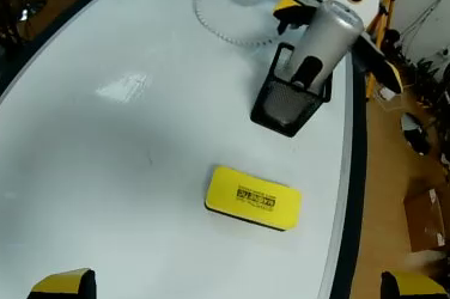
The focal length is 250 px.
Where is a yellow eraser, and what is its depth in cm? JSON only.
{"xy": [244, 196], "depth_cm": 28.4}
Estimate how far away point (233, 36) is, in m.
0.43
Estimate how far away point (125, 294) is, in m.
0.23
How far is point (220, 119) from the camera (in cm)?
34.8
